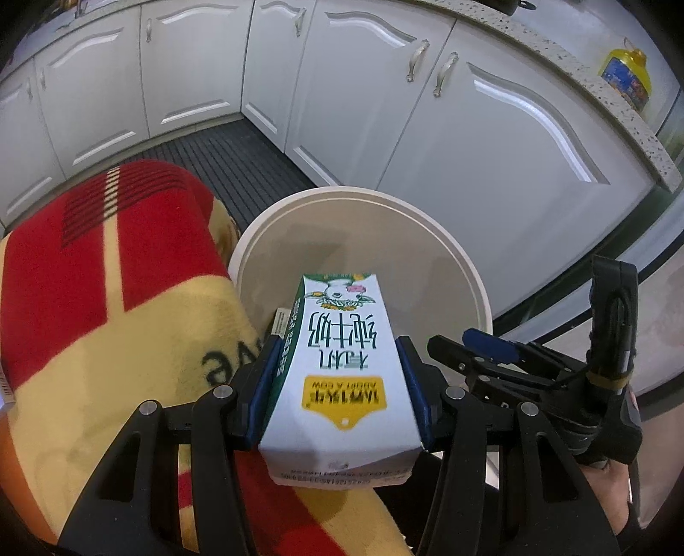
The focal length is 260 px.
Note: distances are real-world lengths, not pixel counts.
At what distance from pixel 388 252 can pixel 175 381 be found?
0.31 m

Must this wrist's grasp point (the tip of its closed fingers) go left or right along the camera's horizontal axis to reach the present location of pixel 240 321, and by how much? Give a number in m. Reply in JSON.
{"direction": "left", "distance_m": 0.050}

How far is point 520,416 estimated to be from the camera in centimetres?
5.9

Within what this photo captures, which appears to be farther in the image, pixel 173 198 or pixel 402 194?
pixel 402 194

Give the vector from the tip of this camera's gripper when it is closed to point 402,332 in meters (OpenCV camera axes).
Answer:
(0.103, 0.050, 0.282)

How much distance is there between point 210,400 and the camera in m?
0.07

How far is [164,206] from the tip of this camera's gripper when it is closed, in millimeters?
143

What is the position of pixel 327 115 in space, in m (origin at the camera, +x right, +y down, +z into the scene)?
(-0.032, -0.475, 0.655)

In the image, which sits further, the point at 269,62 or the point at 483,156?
the point at 269,62

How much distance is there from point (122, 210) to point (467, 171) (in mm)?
531

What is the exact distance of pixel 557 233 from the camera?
34.1 cm

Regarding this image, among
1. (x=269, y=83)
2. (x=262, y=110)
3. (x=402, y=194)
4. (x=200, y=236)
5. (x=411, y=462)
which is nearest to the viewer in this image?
(x=411, y=462)

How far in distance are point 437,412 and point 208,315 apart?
0.356 ft

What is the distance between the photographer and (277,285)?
335mm

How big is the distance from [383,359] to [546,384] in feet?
0.37

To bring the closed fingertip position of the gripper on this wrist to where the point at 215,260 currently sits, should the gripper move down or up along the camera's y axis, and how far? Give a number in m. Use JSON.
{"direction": "up", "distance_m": 0.047}

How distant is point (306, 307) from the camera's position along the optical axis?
117 mm

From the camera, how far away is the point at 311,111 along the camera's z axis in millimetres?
696

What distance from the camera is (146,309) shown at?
0.354 feet

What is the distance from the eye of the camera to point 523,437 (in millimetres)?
51

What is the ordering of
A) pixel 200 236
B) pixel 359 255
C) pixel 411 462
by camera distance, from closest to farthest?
pixel 411 462 → pixel 200 236 → pixel 359 255

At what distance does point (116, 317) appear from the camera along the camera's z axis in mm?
100

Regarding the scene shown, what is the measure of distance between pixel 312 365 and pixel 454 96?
1.703 feet

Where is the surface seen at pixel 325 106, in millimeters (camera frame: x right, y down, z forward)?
(-36, -499, 640)

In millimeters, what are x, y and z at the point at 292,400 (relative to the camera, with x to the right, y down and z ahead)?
(-15, 40, 81)

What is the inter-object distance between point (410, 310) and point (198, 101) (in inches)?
47.39
